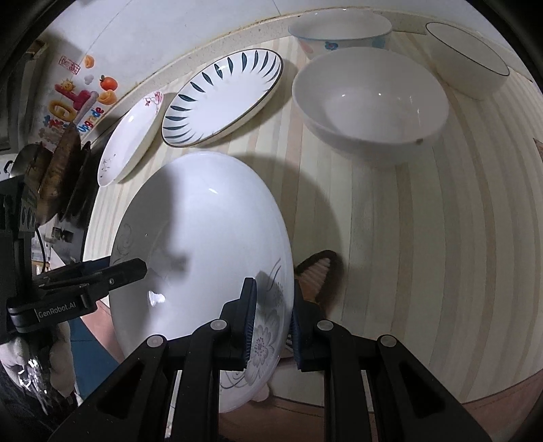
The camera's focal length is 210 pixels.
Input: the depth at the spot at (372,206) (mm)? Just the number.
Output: 150
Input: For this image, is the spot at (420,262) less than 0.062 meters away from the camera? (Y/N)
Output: N
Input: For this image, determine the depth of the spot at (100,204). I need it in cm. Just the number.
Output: 34.2
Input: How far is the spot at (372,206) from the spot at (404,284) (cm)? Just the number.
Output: 6.4
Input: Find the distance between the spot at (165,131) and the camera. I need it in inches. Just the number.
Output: 9.5
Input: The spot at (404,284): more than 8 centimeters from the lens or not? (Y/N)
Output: Y
